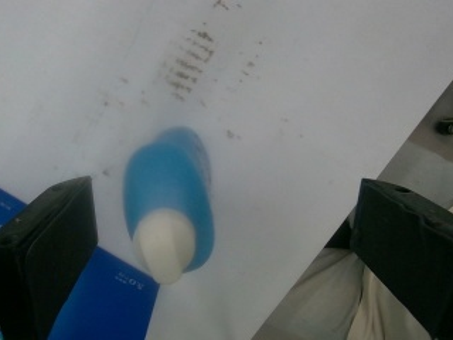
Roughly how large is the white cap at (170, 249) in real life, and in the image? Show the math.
Real size ≈ 3.2 cm
Opposite edges: (148, 216), (184, 268)
Size in the image = √((184 − 148)² + (268 − 216)²) = 63 px
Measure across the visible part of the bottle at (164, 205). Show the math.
Real size ≈ 5.0 cm
Opposite edges: (125, 208), (208, 203)
Size in the image = √((208 − 125)² + (208 − 203)²) = 83 px
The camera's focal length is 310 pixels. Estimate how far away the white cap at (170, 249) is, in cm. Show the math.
Distance from the camera = focal length × real size / size in the image = 310 × 3.2 / 63 = 15.7 cm
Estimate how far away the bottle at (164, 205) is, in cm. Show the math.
Distance from the camera = focal length × real size / size in the image = 310 × 5.0 / 83 = 18.7 cm
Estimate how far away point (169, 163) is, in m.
0.186
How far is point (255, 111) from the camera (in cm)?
32.7
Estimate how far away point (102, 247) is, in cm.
36.5
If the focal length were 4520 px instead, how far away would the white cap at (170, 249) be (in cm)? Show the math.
Distance from the camera = focal length × real size / size in the image = 4520 × 3.2 / 63 = 229.6 cm
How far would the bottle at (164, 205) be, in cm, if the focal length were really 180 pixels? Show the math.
Distance from the camera = focal length × real size / size in the image = 180 × 5.0 / 83 = 10.8 cm
